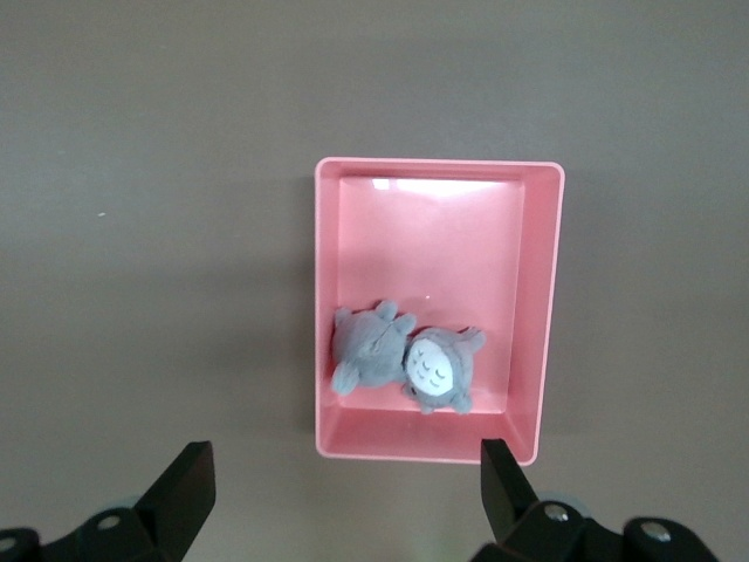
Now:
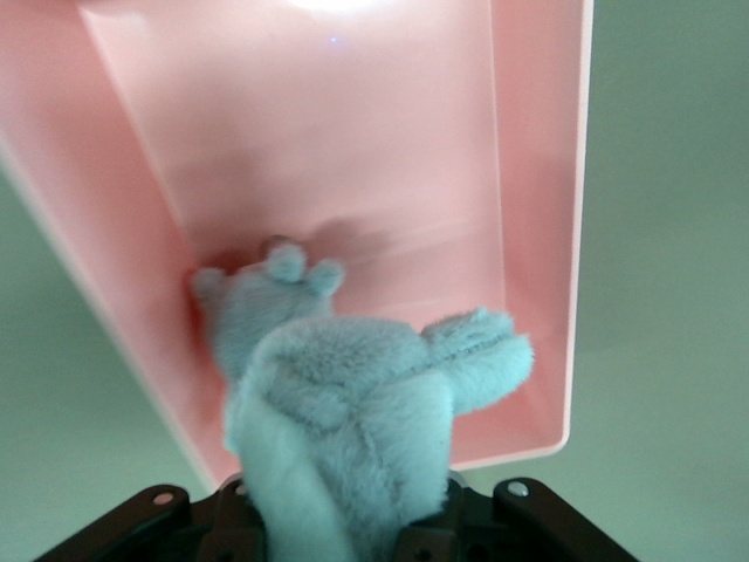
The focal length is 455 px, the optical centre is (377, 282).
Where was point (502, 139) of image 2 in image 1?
[522, 280]
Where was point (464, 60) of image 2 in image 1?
[508, 240]
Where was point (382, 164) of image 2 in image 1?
[458, 280]
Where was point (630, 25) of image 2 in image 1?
[589, 242]
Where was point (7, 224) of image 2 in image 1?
[258, 264]
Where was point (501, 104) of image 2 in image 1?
[523, 263]
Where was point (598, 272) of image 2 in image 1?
[569, 372]
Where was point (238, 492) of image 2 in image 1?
on the gripper
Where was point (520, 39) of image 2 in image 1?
[535, 235]
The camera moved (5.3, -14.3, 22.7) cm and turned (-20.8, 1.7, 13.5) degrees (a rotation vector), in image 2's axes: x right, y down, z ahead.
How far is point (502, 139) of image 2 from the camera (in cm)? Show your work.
Same point in image 1: (522, 280)
Lens distortion: small
With the camera's turn undone = (522, 280) rotated by (20.8, -1.7, -13.5) degrees = (494, 73)
Shift in y = 73 - 139 = -66 px
Pixels from centre = 73 - 282 = -209 px
Depth = (focal length * move down - pixels from centre * move ahead) / shift = (455 * (-14.3) - (-209) * 22.7) / (-66) = (-6506.5 - (-4744.3)) / (-66) = -1762.2 / (-66) = 26.7 cm
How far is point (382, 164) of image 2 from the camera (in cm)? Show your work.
Same point in image 1: (458, 280)
Lens distortion: small
With the camera's turn undone = (458, 280) rotated by (20.8, -1.7, -13.5) degrees = (426, 89)
Shift in y = 89 - 164 = -75 px
Pixels from centre = 89 - 282 = -193 px
Depth = (focal length * move down - pixels from centre * move ahead) / shift = (455 * (-14.3) - (-193) * 22.7) / (-75) = (-6506.5 - (-4381.1)) / (-75) = -2125.4 / (-75) = 28.3 cm
